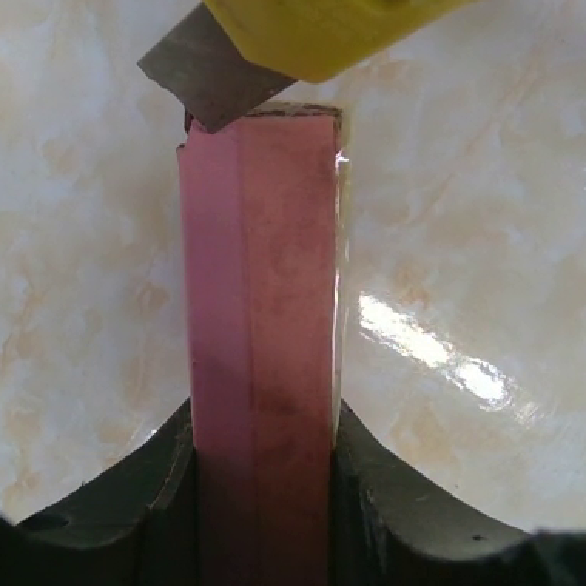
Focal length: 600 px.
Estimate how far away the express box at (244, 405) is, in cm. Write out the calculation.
Real span ≈ 2.5 cm
Edge pixels: (192, 408), (338, 401)
Apparent span = √((338 − 192)² + (408 − 401)²) = 146 px
Depth = focal length × real span / apparent span = 600 × 2.5 / 146 = 10.3 cm
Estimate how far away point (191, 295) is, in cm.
9.8
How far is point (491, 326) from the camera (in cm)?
17.9
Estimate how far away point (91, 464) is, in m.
0.196
